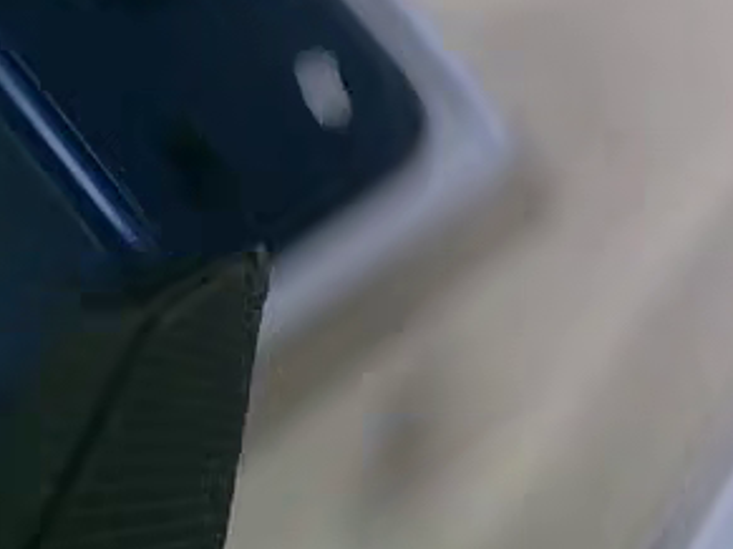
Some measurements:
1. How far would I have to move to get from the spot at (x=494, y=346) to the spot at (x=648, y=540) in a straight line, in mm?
about 34 millimeters
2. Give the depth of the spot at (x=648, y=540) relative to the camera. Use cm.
about 14 centimeters
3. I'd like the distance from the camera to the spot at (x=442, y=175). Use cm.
about 15 centimeters
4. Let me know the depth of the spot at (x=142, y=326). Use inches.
about 3 inches
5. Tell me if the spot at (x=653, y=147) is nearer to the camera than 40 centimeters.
yes
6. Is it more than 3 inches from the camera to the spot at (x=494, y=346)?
yes
